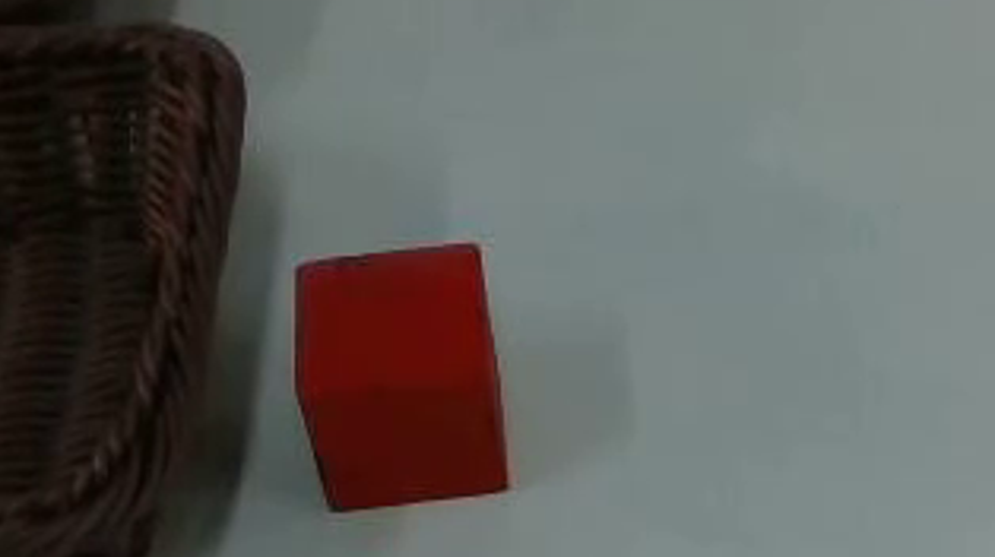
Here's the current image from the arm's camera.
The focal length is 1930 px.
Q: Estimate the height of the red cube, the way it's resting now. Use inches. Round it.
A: 2 in.
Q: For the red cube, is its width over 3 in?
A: Nope.
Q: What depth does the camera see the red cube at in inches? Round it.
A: 19 in.
